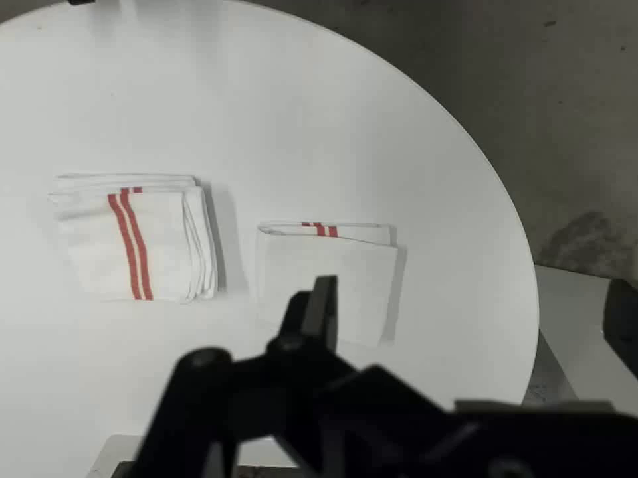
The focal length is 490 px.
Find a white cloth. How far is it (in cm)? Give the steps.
Position in the image: (133, 216)
Opposite edges: (66, 238), (211, 238)
Apparent size = 211 − 66 = 145 px
Physical size ≈ 17.6 cm
Distance from the camera = focal length × physical size ÷ apparent size = 490 × 17.6 ÷ 145 = 59.5 cm
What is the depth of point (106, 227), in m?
0.579
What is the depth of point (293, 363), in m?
0.109
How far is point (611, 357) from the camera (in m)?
1.041
